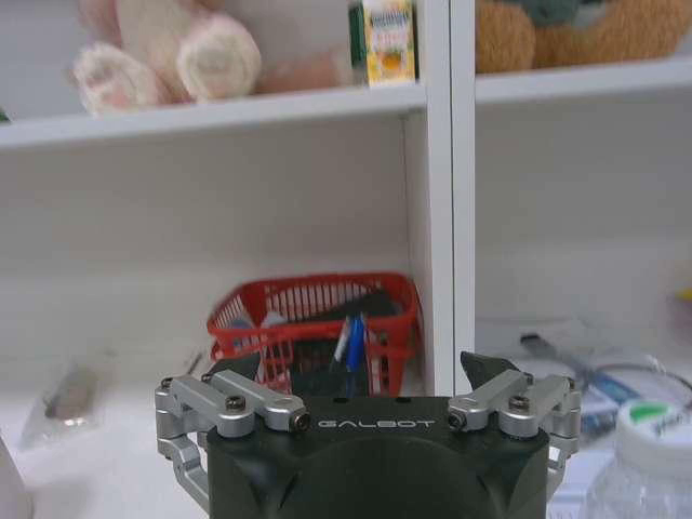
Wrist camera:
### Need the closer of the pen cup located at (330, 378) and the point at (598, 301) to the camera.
The pen cup located at (330, 378)

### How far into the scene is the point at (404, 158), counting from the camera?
57.5 cm

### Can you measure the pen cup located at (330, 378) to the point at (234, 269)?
30.9 cm

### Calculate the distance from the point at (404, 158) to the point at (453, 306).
26.2 cm

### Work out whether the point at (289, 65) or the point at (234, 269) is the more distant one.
The point at (234, 269)

